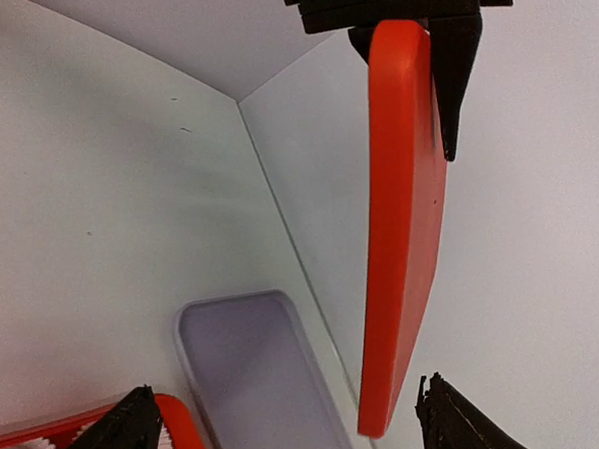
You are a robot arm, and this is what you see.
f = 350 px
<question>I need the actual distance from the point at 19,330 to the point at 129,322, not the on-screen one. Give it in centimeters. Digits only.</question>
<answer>10.1</answer>
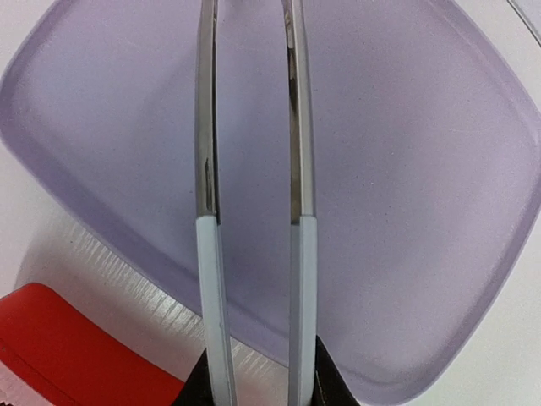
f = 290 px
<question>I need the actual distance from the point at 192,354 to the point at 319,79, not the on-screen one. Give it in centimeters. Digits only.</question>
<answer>15.2</answer>
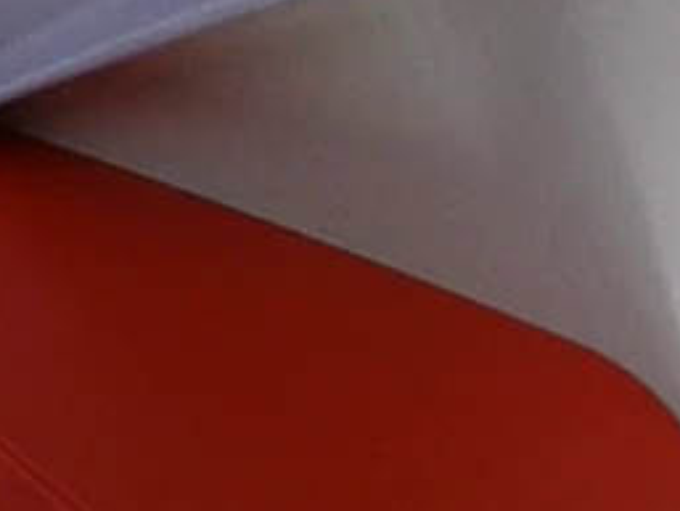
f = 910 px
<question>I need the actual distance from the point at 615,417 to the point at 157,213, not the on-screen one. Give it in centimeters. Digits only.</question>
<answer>8.1</answer>
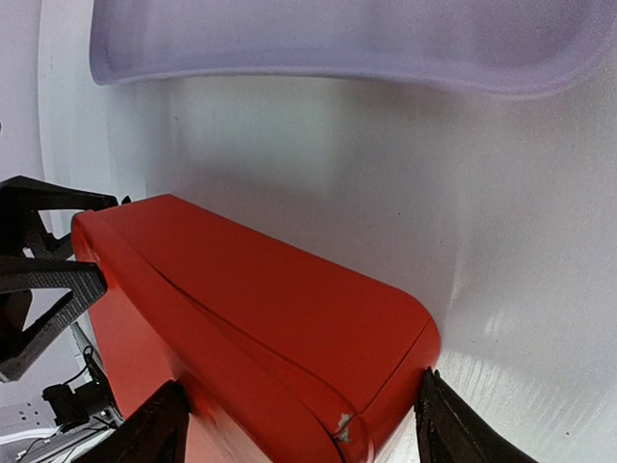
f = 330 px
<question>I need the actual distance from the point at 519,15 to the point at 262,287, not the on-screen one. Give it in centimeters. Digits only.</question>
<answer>11.0</answer>
